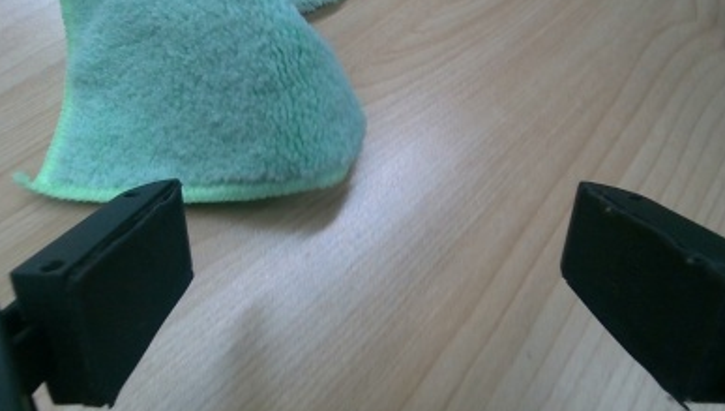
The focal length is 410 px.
Prompt: Depth estimate for the point at (225,282), please. Use cm. Leave out the unit.
Response: 14.7

Prompt: Looking at this photo, is the point at (70,169) or the point at (42,355) farther from where the picture was taken?
Response: point at (70,169)

Prompt: What's the depth to the point at (497,186)? Use cm. Leave out the unit.
Response: 17.9

Prompt: please estimate depth for the point at (555,288)
Use cm. Leave out the unit.
Response: 16.3

Prompt: how far away is the point at (225,282) from the point at (555,288)
Use cm. Leave out the unit.
Response: 12.7

